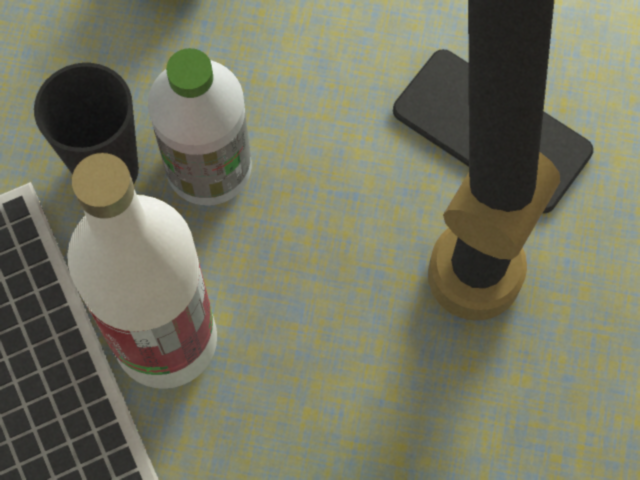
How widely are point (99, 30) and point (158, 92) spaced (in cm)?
18.5

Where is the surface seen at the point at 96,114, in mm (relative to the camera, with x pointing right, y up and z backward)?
(-166, 93, -969)

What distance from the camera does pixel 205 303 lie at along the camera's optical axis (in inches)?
34.01

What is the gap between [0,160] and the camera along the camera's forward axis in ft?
3.31

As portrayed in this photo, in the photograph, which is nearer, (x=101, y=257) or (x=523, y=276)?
(x=101, y=257)

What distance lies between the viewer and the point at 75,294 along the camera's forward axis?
37.63 inches

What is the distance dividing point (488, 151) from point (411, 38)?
33.3 centimetres

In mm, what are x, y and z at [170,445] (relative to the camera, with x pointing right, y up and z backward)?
(-107, -146, -932)

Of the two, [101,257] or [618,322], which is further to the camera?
[618,322]

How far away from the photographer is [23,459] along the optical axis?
2.990 ft

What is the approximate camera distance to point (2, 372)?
3.060ft

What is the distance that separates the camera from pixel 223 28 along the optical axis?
1.05 m

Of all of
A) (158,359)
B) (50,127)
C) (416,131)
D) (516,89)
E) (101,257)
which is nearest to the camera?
(516,89)

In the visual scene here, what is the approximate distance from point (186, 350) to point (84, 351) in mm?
101

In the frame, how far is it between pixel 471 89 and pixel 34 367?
0.41m

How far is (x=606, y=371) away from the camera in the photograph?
950 millimetres

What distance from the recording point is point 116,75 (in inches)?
35.76
